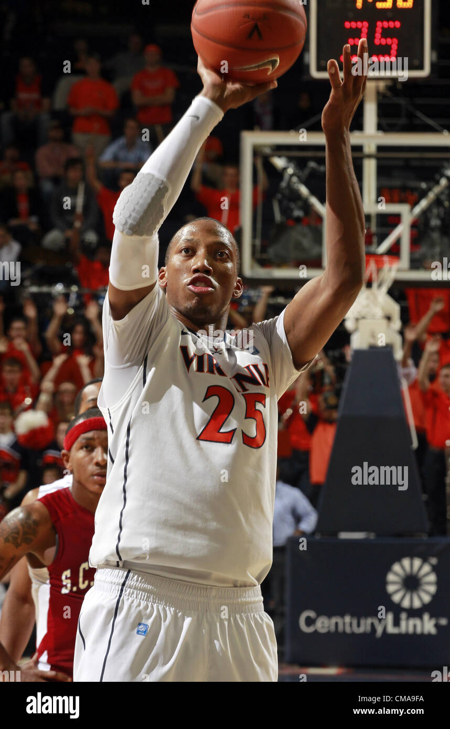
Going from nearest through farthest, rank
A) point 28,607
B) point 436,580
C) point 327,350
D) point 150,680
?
point 150,680
point 28,607
point 436,580
point 327,350

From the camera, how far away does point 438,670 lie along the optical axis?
11.0 meters

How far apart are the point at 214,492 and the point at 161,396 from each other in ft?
1.07

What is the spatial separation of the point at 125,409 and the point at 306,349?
2.02 ft

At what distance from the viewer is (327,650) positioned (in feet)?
36.4

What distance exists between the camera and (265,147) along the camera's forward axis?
14.1 m

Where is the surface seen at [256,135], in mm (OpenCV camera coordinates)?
(237, -1714, 13766)

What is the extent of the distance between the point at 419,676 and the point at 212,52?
21.1ft

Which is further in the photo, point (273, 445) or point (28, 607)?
point (28, 607)

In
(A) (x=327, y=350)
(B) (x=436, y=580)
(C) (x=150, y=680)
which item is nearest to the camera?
(C) (x=150, y=680)

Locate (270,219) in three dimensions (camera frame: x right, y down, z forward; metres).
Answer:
(0.35, -1.11, 14.08)

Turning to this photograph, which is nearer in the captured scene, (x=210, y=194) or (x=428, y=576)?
(x=428, y=576)

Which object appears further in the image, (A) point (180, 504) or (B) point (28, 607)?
(B) point (28, 607)

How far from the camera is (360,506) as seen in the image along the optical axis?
1157cm

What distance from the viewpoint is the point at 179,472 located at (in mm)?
4594

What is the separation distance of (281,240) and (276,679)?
30.4 ft

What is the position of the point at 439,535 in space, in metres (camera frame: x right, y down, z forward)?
(1.69, 1.34, 14.50)

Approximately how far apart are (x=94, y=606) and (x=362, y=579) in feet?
22.0

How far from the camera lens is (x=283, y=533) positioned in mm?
13516

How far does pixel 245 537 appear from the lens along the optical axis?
4629mm

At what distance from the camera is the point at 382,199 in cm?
1451

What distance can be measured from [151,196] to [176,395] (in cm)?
55

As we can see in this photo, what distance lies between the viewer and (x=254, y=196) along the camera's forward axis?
1487 centimetres
